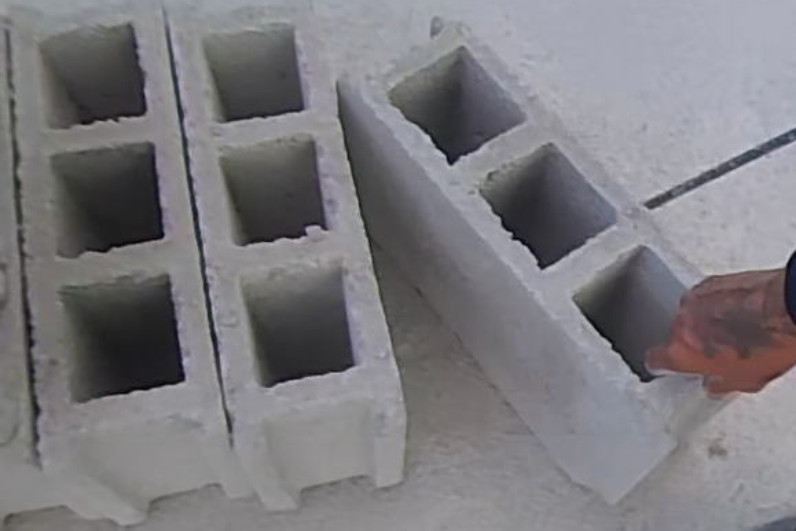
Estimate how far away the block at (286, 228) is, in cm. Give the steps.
Edge pixels: (192, 9), (290, 509)
Actual span ≈ 44.0 cm
Span in the image = sqrt((290 - 192)^2 + (509 - 9)^2) = 510 px
Focal length ≈ 810 px
Depth = focal length * actual span / span in the image = 810 * 44.0 / 510 = 69.9 cm
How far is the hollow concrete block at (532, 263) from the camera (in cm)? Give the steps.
Edge pixels: (344, 77), (661, 460)
Actual span ≈ 42.5 cm
Span in the image = sqrt((661 - 344)^2 + (460 - 77)^2) = 497 px
Depth = focal length * actual span / span in the image = 810 * 42.5 / 497 = 69.3 cm
